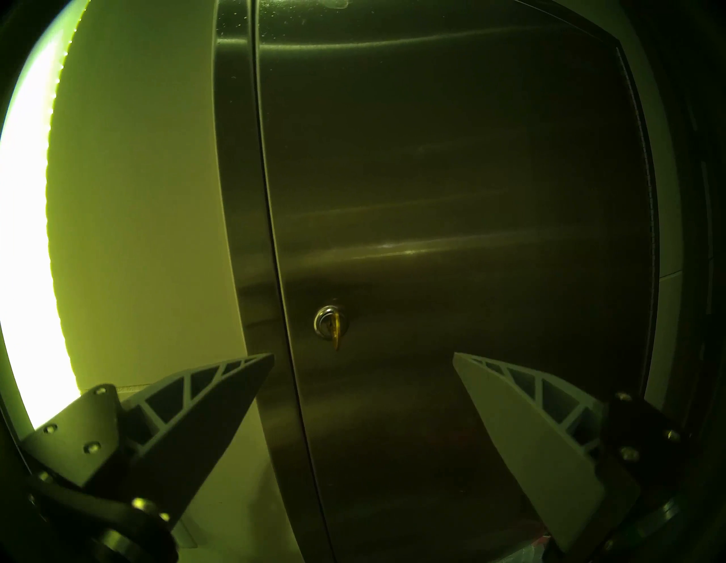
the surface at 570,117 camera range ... 19.9cm
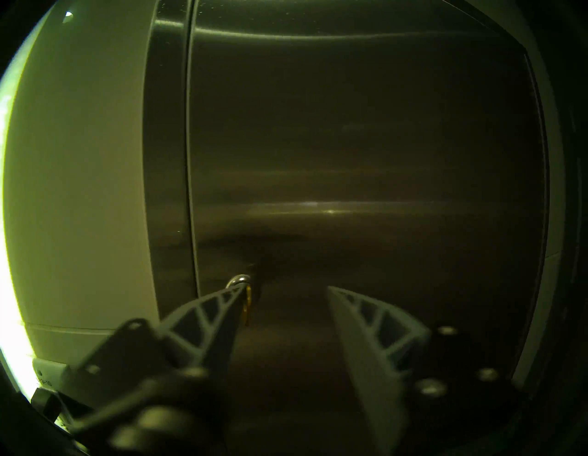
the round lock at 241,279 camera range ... 13.3cm
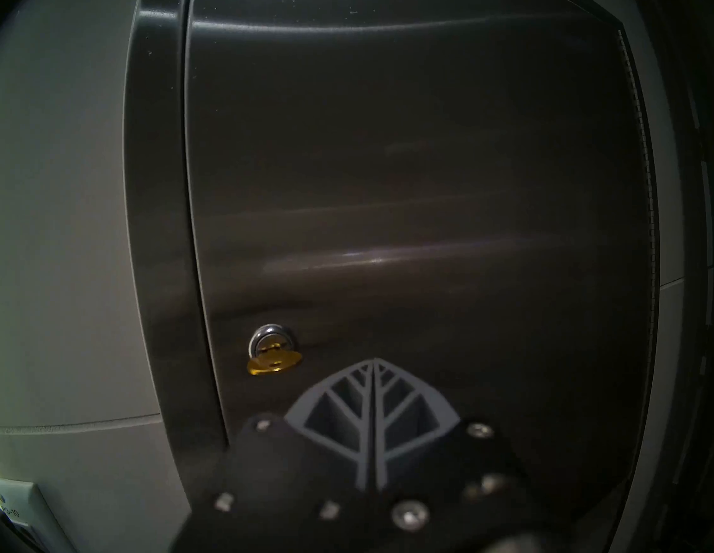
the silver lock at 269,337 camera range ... 13.6cm
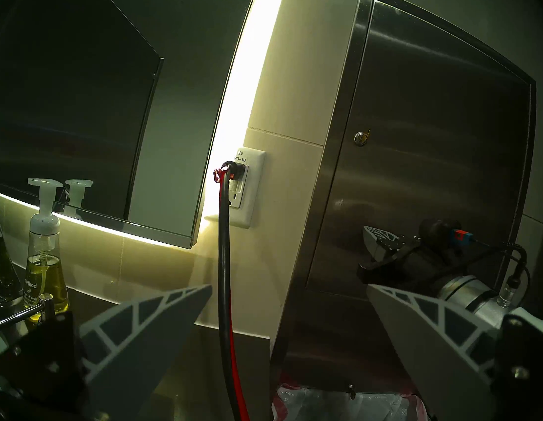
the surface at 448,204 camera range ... 37.8cm
